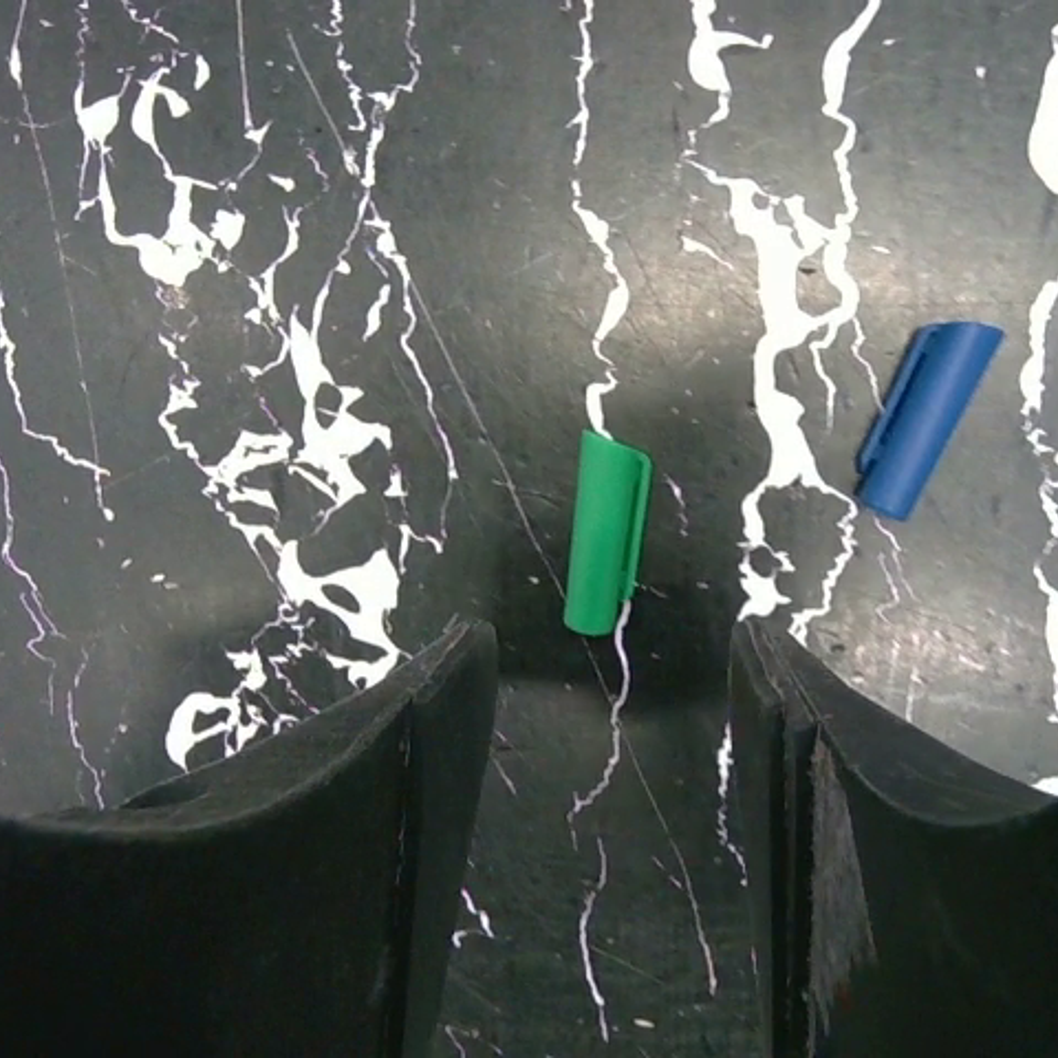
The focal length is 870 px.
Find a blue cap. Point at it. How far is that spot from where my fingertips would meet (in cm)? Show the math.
Where the fingertips would meet: at (611, 635), depth ≈ 14.9 cm
Blue cap: at (948, 358), depth ≈ 16.7 cm
Ahead = object depth - fingertip depth = 16.7 - 14.9 = 1.8 cm
Right of the fingertips ≈ 6.4 cm
Down from the fingertips ≈ -5.1 cm
Distance = sqrt(ahead^2 + right^2 + down^2) = sqrt(1.8^2 + 6.4^2 + (-5.1)^2) = 8.4 cm
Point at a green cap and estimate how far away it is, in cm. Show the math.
Location: (616, 472)
Edges: (598, 633), (617, 444)
Size in pixels = sqrt((617 - 598)^2 + (633 - 444)^2) = 190 px
Physical size ≈ 4.0 cm
Distance from the camera = focal length * physical size / size in pixels = 870 * 4.0 / 190 = 18.3 cm
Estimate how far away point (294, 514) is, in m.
0.19
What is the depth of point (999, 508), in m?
0.18
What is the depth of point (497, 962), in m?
0.21
